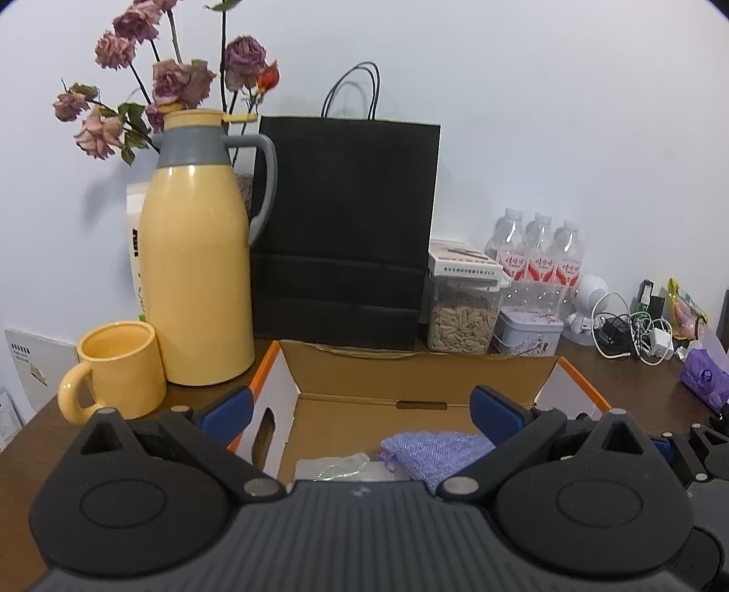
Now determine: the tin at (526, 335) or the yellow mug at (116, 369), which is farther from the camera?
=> the tin
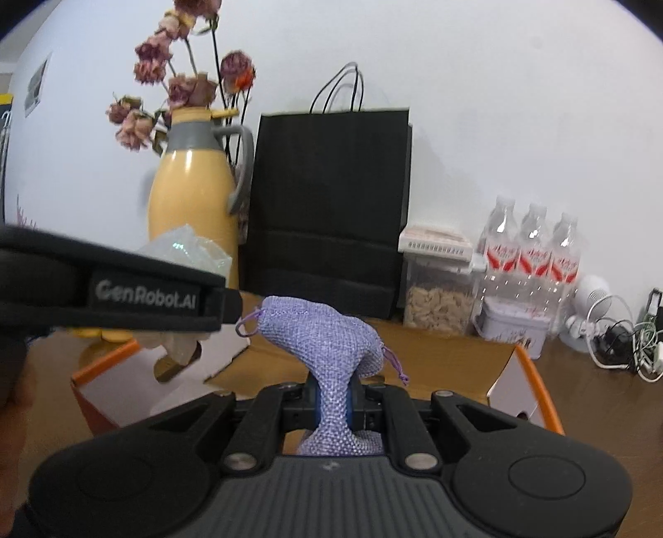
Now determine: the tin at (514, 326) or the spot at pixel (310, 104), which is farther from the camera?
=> the spot at pixel (310, 104)
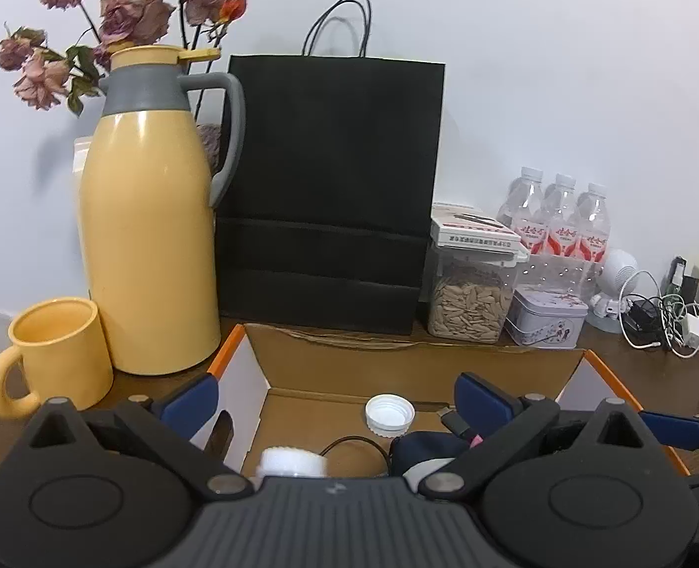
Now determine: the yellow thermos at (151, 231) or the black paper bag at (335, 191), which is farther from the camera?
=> the black paper bag
